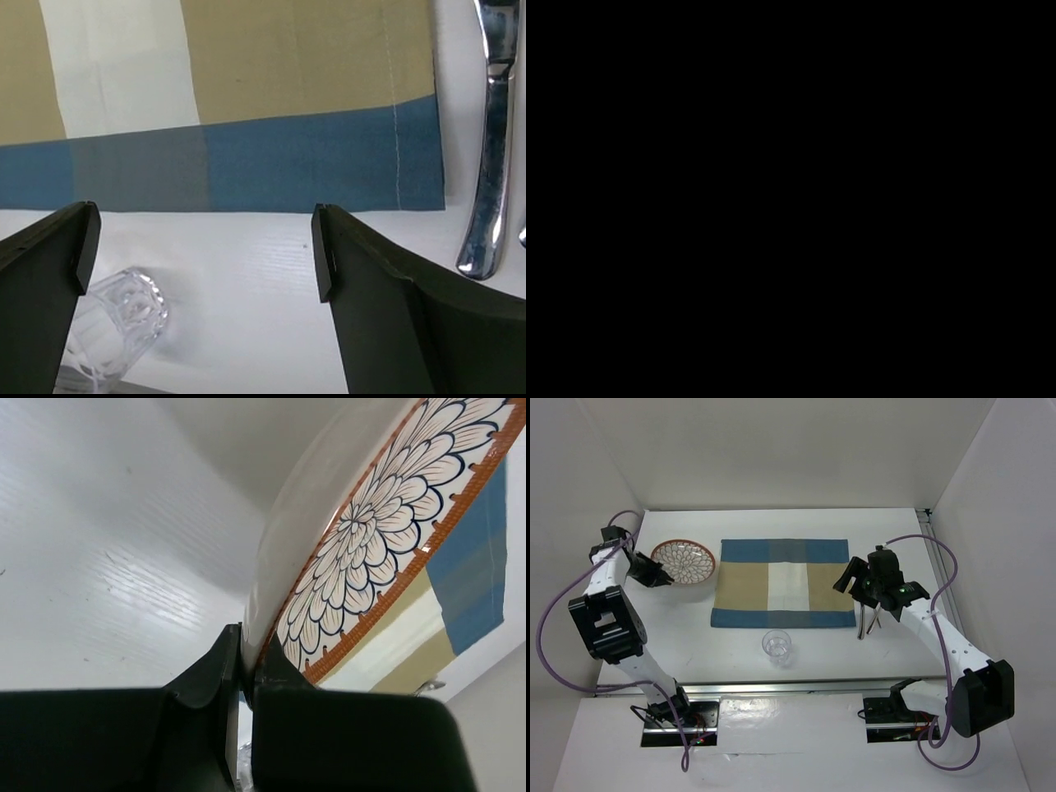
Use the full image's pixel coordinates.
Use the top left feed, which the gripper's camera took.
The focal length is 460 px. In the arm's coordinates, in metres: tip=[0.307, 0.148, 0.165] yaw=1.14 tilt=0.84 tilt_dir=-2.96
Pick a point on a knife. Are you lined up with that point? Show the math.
Knife: at (494, 52)
Spot straight below the gripper: (346, 144)
Gap right in the image ≈ 0.070 m
Gap up in the image ≈ 0.052 m
Image right, in the arm's axes = (cos(yaw), sin(yaw)) = (cos(1.14), sin(1.14)) = (0.418, 0.909)
Image up, in the arm's axes = (-sin(yaw), cos(yaw)) = (-0.909, 0.418)
Move = gap right * image right + gap up * image up = 0.070 * (0.418, 0.909) + 0.052 * (-0.909, 0.418) = (-0.018, 0.085) m
Goal = tip + move = (0.307, 0.148) + (-0.018, 0.085) = (0.289, 0.233) m
Length of the move = sqrt((-0.018)^2 + 0.085^2) = 0.087 m
Lined up (within 0.02 m)? 0.087 >= 0.02, so no
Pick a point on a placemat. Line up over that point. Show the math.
Placemat: at (187, 29)
Spot straight below the gripper: (346, 144)
Gap right in the image ≈ -0.110 m
Gap up in the image ≈ 0.066 m
Image right, in the arm's axes = (cos(yaw), sin(yaw)) = (cos(1.14), sin(1.14)) = (0.418, 0.909)
Image up, in the arm's axes = (-sin(yaw), cos(yaw)) = (-0.909, 0.418)
Move = gap right * image right + gap up * image up = -0.110 * (0.418, 0.909) + 0.066 * (-0.909, 0.418) = (-0.106, -0.072) m
Goal = tip + move = (0.307, 0.148) + (-0.106, -0.072) = (0.201, 0.076) m
Length of the move = sqrt((-0.106)^2 + (-0.072)^2) = 0.128 m
Already lined up (within 0.02 m)? 0.128 >= 0.02, so no
